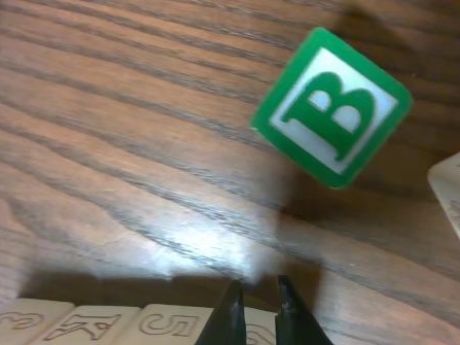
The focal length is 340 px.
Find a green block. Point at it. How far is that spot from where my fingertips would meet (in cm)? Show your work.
Where the fingertips would meet: at (249, 306), depth ≈ 9.5 cm
Green block: at (337, 104), depth ≈ 8.2 cm
Ahead = object depth - fingertip depth = 8.2 - 9.5 = -1.3 cm
Right of the fingertips ≈ 2.2 cm
Down from the fingertips ≈ -5.4 cm
Total distance = √(ahead² + right² + down²) = √((-1.3)² + 2.2² + (-5.4)²) = 6.0 cm
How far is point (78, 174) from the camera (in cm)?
12.9
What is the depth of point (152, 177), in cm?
12.4
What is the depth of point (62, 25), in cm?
12.2
